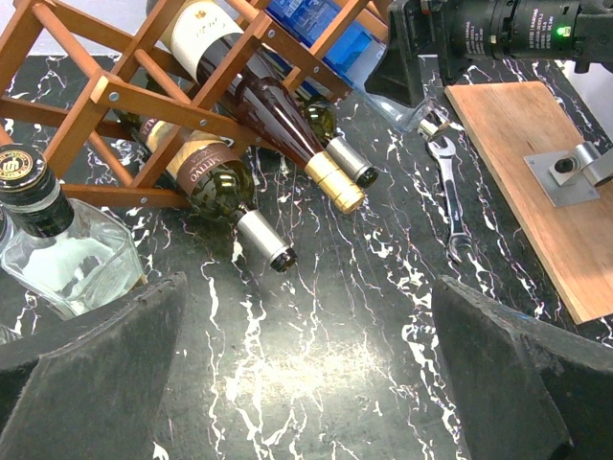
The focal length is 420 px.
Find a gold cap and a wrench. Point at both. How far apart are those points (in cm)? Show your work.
Gold cap: pixel (323, 170), depth ≈ 41.0 cm
Wrench: pixel (442, 153), depth ≈ 65.9 cm
Difference in the image plane ≈ 20.5 cm
Depth difference = 65.9 - 41.0 = 24.9 cm
Straight-line distance = √(difference in the image plane² + depth difference²) = √(20.5² + 24.9²) = 32.3 cm
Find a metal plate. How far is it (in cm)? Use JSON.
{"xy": [565, 195], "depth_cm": 65.2}
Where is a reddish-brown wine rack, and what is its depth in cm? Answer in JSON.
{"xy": [108, 93], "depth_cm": 30.1}
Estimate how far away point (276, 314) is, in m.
0.485
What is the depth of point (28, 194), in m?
0.208
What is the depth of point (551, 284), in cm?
58.2
